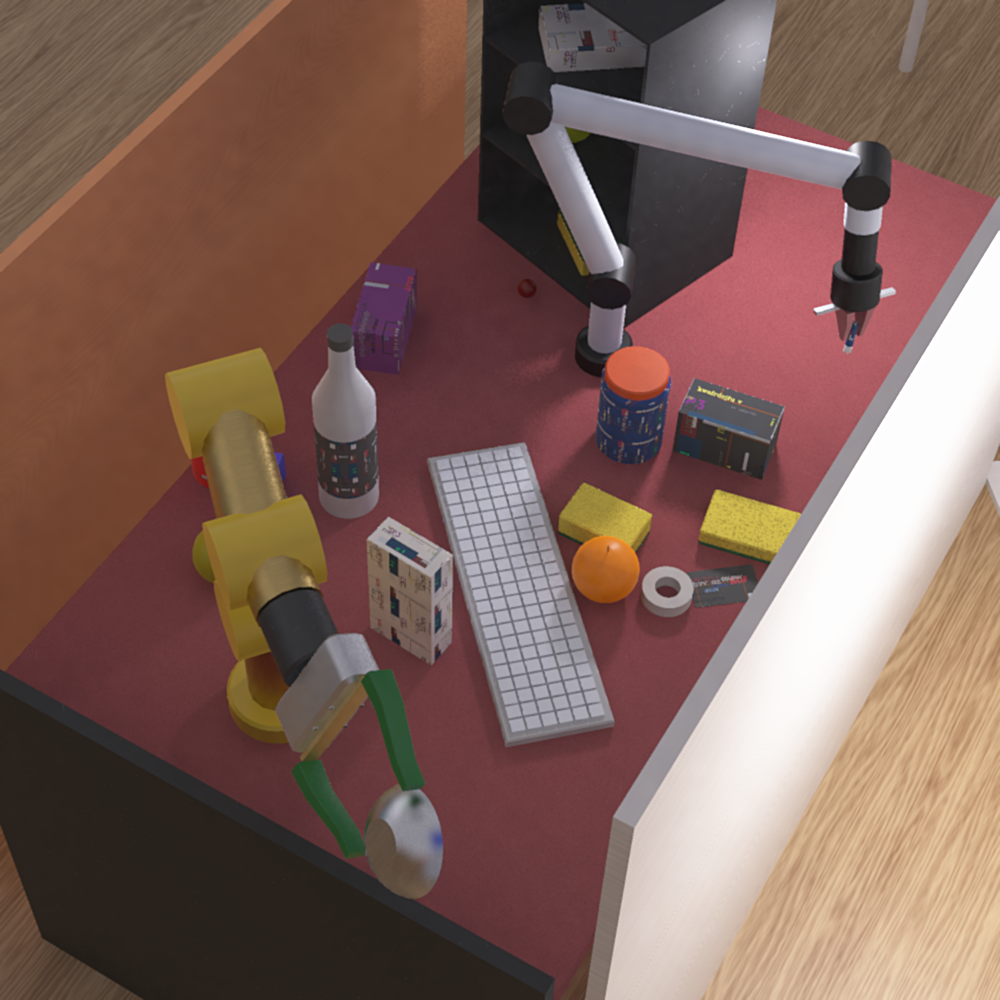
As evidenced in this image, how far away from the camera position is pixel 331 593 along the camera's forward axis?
2334 mm

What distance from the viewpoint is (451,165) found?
10.926ft

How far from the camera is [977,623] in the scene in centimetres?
307.3

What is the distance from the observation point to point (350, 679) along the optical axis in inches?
68.95

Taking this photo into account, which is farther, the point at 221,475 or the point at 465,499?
the point at 465,499

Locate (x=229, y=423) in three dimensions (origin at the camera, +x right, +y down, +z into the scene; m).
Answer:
(-0.272, -0.077, 1.913)

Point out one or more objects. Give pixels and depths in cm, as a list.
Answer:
- bowl (404, 842): 169.7 cm
- card (723, 585): 235.7 cm

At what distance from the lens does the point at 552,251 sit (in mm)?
2705

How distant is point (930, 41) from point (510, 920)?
2.546 m

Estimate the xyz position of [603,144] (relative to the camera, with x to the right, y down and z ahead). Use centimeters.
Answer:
(14.2, -48.6, 260.6)

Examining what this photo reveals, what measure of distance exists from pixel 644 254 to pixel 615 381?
245 millimetres

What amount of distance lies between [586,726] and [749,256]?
833 millimetres

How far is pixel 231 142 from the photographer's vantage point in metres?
2.623

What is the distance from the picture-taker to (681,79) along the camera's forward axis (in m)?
2.327

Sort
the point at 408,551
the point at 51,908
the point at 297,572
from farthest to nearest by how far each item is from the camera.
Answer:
1. the point at 51,908
2. the point at 408,551
3. the point at 297,572

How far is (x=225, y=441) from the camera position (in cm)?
190.6

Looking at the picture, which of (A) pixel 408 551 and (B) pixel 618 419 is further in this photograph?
(B) pixel 618 419

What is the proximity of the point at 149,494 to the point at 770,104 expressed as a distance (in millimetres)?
1667
